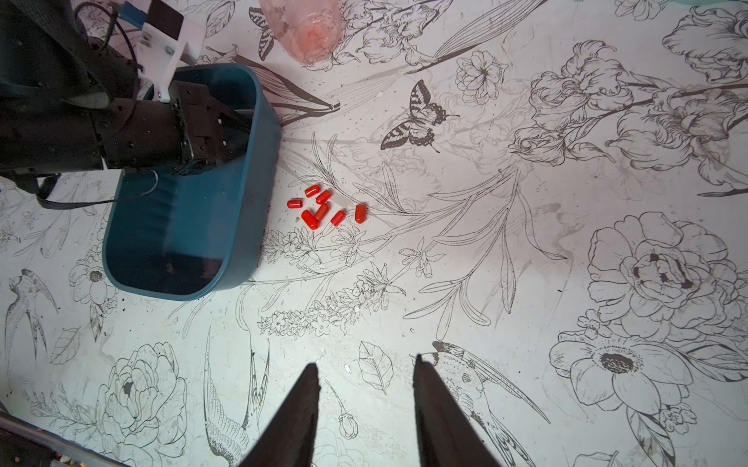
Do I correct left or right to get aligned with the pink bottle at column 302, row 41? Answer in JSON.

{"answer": "left"}

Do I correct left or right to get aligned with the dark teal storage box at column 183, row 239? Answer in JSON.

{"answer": "left"}

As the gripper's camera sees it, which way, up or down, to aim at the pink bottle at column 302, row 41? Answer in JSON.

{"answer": "up"}

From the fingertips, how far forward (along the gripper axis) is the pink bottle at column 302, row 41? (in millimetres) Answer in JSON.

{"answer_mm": 333}

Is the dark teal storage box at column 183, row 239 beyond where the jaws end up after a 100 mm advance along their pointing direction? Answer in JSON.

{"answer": true}

